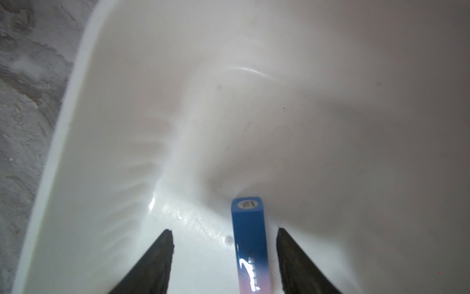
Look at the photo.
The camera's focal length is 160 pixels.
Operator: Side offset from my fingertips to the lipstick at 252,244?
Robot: Right by 1.4 cm.
